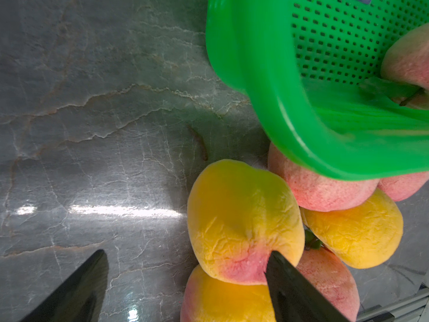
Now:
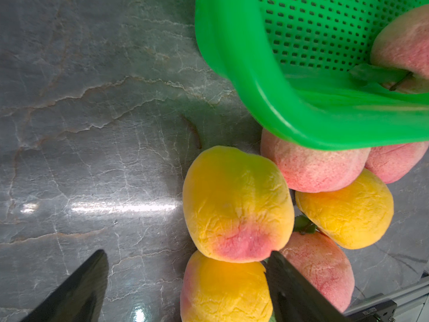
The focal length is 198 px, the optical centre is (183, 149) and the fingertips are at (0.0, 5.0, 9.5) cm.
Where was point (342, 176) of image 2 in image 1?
[354, 197]
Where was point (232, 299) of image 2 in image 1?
[237, 321]
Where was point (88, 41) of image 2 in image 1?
[93, 47]
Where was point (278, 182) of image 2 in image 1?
[290, 203]
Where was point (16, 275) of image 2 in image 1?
[9, 290]
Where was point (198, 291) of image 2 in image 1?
[200, 310]
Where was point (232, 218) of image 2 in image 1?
[241, 241]
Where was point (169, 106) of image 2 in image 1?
[176, 116]
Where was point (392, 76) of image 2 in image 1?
[403, 91]
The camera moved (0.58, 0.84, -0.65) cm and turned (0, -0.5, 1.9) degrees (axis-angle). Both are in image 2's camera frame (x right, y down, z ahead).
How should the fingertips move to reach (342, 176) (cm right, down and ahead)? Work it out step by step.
Match in image 1: (354, 197)
Lens distortion: small
Corrected for the turn = (354, 197) rotated by (0, 0.5, -1.9) degrees = (359, 192)
Parallax in x = 359 - 342 = 17 px
Pixels from centre = 359 - 183 = 176 px
Depth = (focal length × move right - pixels from centre × move ahead) / parallax = (198 × 0.58 - 176 × (-0.65)) / 17 = (114.84 - (-114.4)) / 17 = 229.24 / 17 = 13.5 cm
Right of the camera ≈ 10.9 cm
Down from the camera ≈ 1.7 cm
From the fingertips = (right, down, depth) - fingertips = (10.9, 1.7, 13.5) - (0.0, 5.0, 9.5) = (10.9, -3.3, 4.0) cm
Between the fingers? no
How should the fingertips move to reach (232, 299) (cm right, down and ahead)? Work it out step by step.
Match in image 1: (237, 321)
Lens distortion: small
Corrected for the turn = (237, 321) rotated by (0, 0.5, -1.9) degrees = (245, 320)
Parallax in y = 320 - 299 = 21 px
Pixels from centre = 320 - 149 = 171 px
Depth = (focal length × move down - pixels from centre × move ahead) / parallax = (198 × 0.84 - 171 × (-0.65)) / 21 = (166.32 - (-111.15)) / 21 = 277.47 / 21 = 13.2 cm
Right of the camera ≈ 3.3 cm
Down from the camera ≈ 9.4 cm
From the fingertips = (right, down, depth) - fingertips = (3.3, 9.4, 13.2) - (0.0, 5.0, 9.5) = (3.3, 4.4, 3.7) cm
Between the fingers? no
